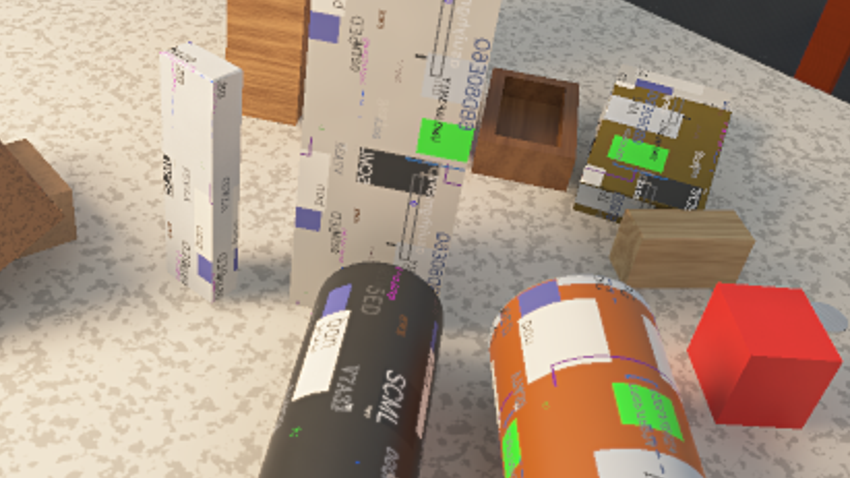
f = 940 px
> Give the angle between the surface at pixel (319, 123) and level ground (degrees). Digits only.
90
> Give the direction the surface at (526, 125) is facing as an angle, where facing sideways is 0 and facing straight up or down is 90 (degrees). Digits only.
90
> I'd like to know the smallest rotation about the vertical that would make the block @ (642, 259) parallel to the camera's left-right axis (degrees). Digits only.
10
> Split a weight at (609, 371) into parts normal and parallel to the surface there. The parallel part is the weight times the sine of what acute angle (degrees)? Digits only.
5
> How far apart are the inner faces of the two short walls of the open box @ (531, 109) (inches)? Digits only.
3
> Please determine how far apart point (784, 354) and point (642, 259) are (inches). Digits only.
4
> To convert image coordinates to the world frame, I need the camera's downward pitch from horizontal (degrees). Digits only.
37
